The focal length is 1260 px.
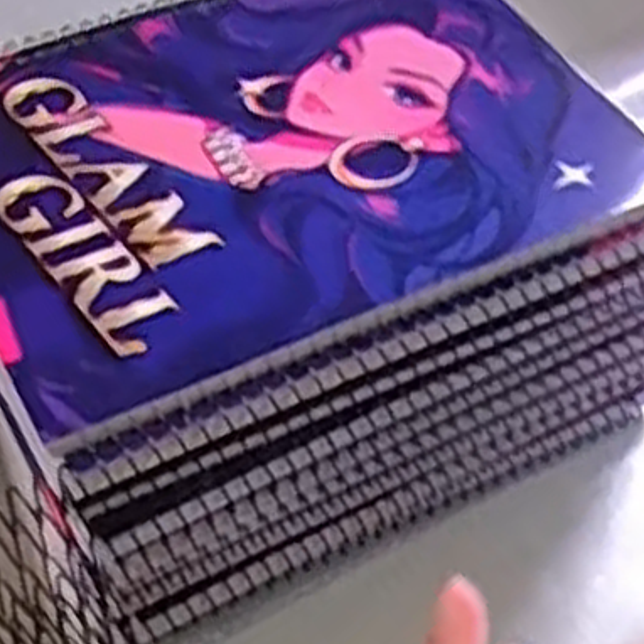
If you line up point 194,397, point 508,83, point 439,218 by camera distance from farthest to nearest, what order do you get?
point 508,83 → point 439,218 → point 194,397

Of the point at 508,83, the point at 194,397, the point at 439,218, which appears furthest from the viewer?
the point at 508,83

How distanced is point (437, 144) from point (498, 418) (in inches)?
3.33

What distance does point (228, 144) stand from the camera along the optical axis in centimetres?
36.7

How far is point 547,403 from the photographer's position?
1.290ft

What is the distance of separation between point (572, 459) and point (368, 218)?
12.6cm

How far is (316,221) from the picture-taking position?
347 millimetres

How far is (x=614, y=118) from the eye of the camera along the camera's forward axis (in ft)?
1.269

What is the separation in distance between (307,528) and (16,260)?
0.371ft

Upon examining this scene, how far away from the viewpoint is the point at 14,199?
349mm

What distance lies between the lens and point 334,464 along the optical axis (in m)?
0.349

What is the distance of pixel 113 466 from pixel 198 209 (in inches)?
3.20

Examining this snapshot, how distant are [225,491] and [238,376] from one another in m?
0.034

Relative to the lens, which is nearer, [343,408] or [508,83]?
[343,408]

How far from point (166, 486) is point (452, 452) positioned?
10.1cm

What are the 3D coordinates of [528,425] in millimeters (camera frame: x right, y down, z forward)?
(65, 32, 395)

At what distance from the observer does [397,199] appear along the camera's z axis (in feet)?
1.160

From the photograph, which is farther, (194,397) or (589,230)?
(589,230)

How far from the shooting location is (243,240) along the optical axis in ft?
1.110

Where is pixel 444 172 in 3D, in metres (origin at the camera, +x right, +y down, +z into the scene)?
(0.035, -0.043, 0.362)

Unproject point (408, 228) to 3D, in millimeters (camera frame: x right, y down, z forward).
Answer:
(24, -26, 346)

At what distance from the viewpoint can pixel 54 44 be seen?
39.6 centimetres
